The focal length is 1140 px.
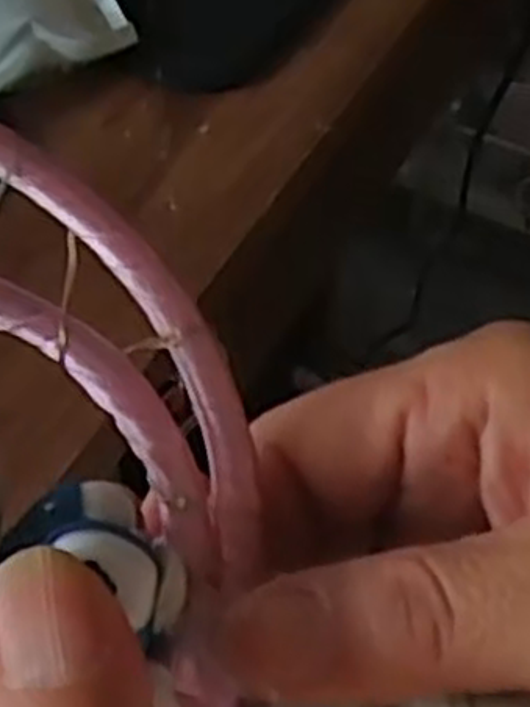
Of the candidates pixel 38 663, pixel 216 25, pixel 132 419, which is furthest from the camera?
pixel 216 25

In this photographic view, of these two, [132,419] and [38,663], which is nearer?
[38,663]

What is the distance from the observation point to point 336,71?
0.362 metres

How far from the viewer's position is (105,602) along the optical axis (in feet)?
0.474

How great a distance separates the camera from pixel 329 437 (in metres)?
0.180

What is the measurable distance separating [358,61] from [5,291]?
0.227 m

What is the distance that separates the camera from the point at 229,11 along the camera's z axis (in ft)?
1.235

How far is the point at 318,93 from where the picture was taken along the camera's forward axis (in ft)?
1.170

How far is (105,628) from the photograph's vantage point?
0.467 feet

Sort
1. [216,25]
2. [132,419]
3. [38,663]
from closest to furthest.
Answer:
1. [38,663]
2. [132,419]
3. [216,25]

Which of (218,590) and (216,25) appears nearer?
(218,590)

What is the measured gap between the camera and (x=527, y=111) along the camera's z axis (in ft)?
2.548

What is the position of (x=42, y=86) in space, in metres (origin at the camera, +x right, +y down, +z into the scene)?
(-0.066, -0.079, 0.357)

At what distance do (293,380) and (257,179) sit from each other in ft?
1.436

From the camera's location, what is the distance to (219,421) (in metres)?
0.175

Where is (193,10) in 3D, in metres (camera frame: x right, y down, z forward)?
(-0.022, -0.107, 0.375)

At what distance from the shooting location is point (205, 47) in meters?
0.366

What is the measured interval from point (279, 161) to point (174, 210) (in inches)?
1.38

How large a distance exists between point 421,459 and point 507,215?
699mm

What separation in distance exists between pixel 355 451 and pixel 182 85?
210 mm

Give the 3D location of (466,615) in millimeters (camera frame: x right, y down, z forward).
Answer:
(28, 36, 154)

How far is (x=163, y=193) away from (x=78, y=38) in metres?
0.059
